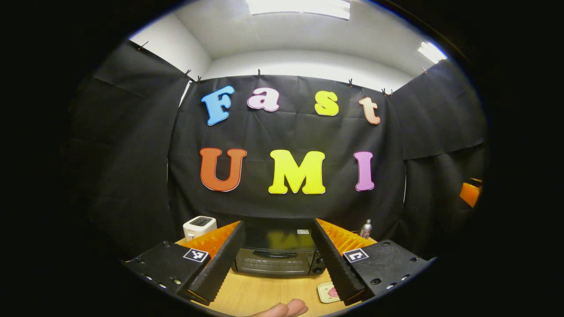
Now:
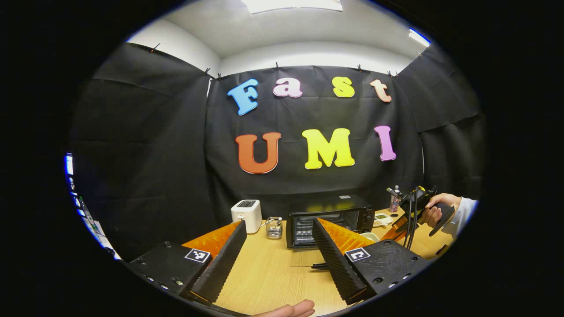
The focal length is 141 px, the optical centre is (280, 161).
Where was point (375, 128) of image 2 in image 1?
[355, 154]
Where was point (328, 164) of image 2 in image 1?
[294, 190]
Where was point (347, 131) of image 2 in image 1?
[322, 155]
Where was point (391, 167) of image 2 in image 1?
[367, 197]
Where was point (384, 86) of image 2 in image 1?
[374, 105]
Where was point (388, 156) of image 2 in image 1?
[365, 186]
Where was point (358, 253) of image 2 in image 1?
on the gripper
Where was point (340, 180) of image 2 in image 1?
[307, 208]
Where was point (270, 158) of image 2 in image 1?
[232, 176]
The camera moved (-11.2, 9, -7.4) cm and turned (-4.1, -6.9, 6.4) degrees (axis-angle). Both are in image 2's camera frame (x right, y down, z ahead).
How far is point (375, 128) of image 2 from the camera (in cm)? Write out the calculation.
Match in image 1: (355, 154)
Lens distortion: too large to triangulate
Depth by eye ≈ 78.8 cm
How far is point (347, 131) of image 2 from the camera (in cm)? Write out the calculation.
Match in image 1: (322, 155)
Lens distortion: too large to triangulate
Depth by eye ≈ 84.1 cm
